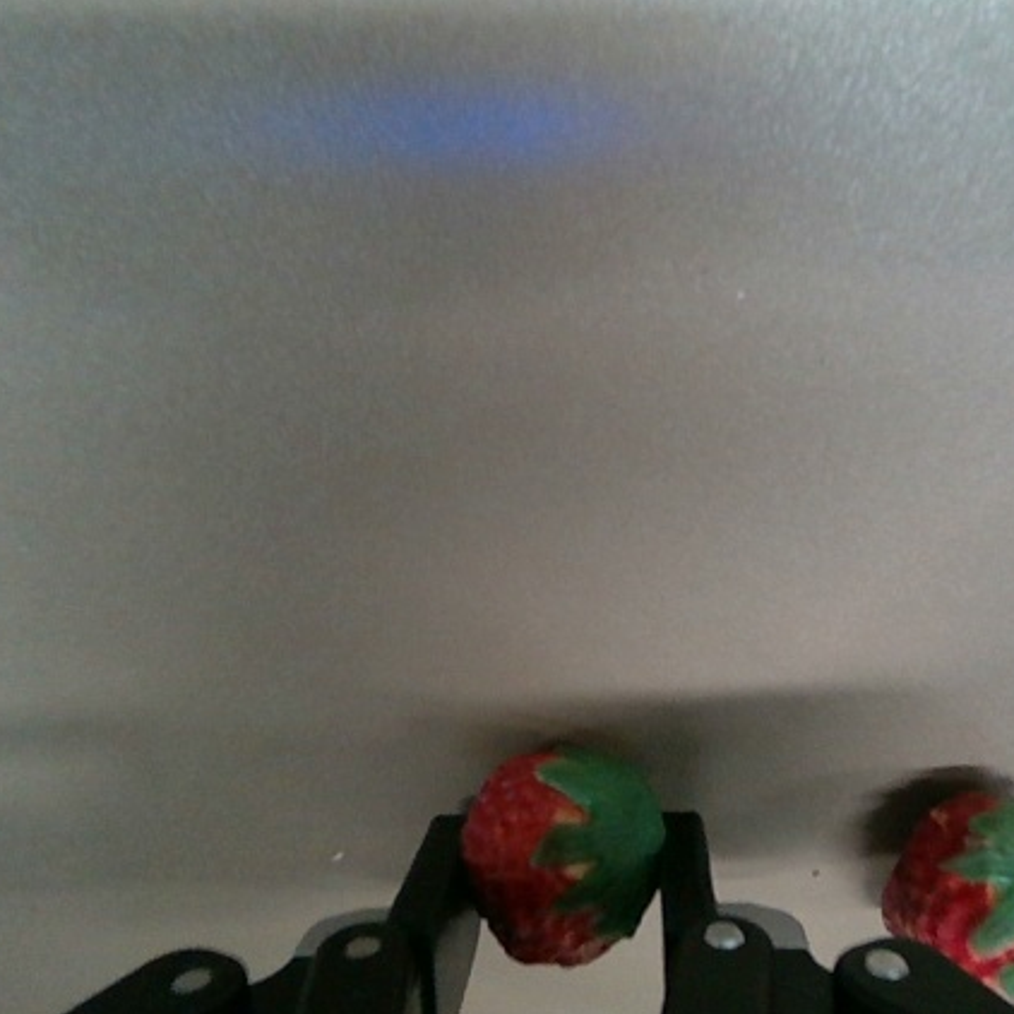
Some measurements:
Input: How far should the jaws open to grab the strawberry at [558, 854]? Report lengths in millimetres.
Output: Close to 30 mm.
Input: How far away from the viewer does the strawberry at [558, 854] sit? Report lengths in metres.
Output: 0.135 m.
